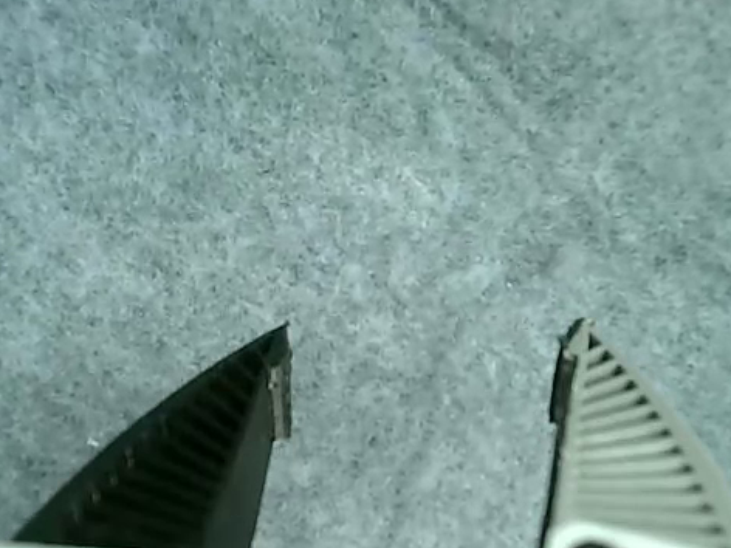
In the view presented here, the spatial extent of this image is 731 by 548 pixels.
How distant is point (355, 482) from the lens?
163 mm

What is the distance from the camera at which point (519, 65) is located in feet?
0.458

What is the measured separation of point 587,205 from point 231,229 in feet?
0.245

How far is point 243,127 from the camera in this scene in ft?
0.456

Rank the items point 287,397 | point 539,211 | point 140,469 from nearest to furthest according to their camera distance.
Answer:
1. point 140,469
2. point 287,397
3. point 539,211

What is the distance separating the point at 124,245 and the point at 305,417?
0.180 ft

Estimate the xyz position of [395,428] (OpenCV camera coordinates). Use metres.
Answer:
(0.007, 0.035, 0.160)

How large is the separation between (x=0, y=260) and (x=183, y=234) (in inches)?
1.53

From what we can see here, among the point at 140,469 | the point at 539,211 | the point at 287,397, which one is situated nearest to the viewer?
the point at 140,469

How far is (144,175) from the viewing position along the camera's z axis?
140 millimetres

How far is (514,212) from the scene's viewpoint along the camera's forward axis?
0.148 m

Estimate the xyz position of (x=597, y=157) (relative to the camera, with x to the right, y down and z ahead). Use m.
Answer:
(0.047, -0.024, 0.146)

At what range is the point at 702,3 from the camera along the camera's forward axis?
139 mm

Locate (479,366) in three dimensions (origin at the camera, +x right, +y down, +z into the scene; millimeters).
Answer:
(25, 20, 157)

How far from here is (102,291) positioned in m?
0.147

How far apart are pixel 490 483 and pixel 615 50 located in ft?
0.322

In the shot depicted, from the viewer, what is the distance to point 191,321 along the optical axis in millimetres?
149

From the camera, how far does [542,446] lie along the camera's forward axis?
0.537 ft

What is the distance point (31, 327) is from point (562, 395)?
0.109 meters

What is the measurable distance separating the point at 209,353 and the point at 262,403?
0.143 feet

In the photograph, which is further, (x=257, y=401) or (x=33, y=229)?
(x=33, y=229)

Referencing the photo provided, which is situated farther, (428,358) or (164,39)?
(428,358)

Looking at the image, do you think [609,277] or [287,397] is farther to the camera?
[609,277]
